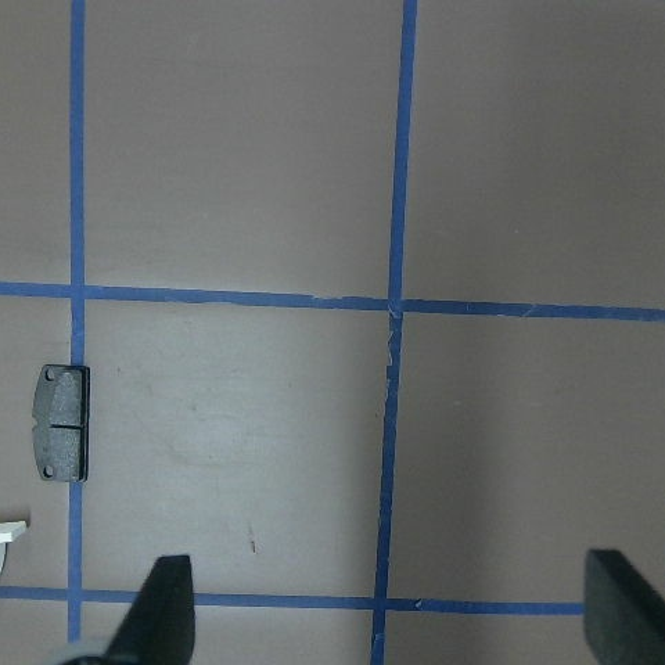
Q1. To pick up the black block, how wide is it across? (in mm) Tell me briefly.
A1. 41 millimetres

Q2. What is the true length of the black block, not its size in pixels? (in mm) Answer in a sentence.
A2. I'd say 90 millimetres.

